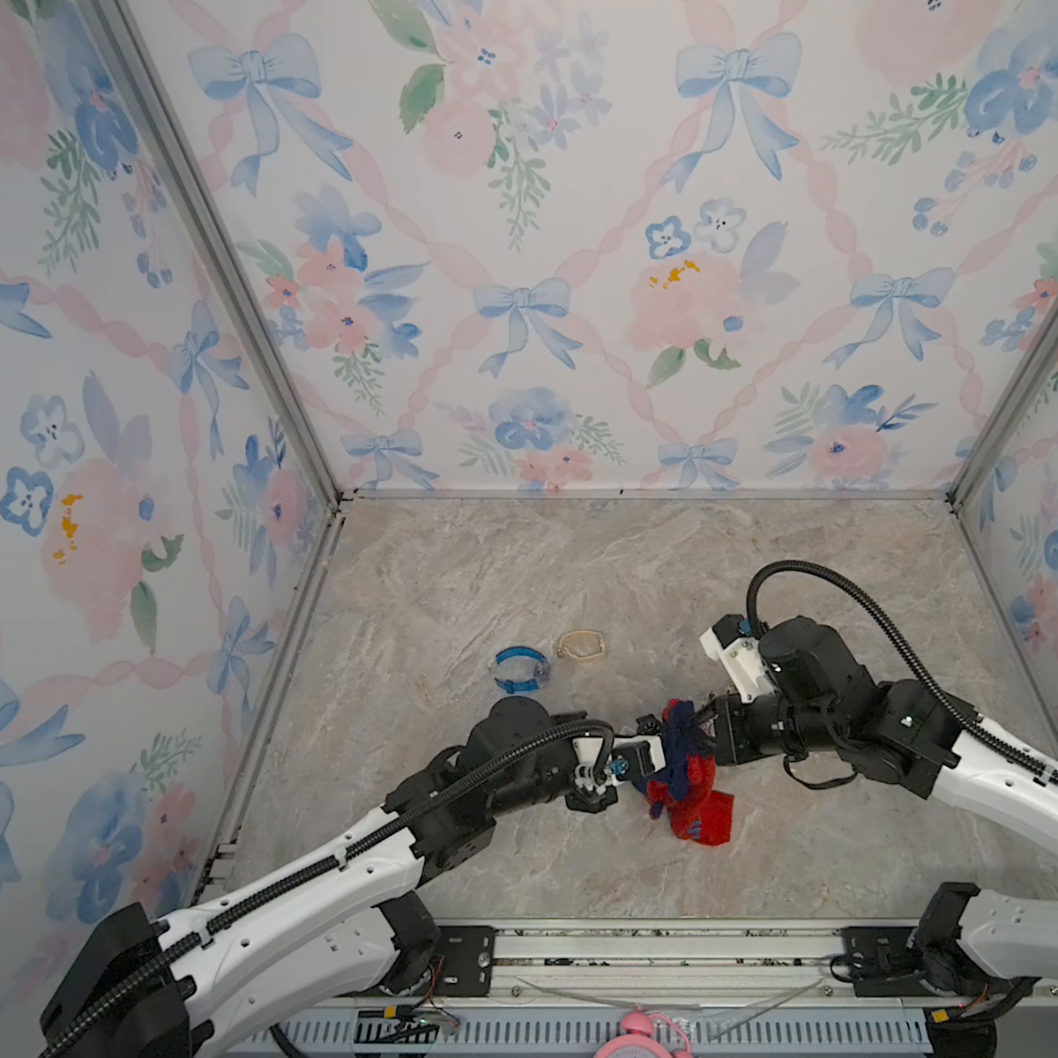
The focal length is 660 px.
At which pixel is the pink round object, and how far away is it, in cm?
(653, 1025), 72.3 cm
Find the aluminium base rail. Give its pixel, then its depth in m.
(554, 966), 0.767 m
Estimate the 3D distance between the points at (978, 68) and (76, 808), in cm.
127.3
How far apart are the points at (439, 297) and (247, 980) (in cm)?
85.6
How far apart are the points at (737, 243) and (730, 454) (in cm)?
38.2
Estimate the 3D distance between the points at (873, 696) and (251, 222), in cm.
96.7
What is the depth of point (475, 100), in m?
0.79
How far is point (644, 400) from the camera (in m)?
1.12
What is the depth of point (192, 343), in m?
0.87
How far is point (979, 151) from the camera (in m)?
0.83
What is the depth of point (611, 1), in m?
0.72
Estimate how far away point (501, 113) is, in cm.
80.2
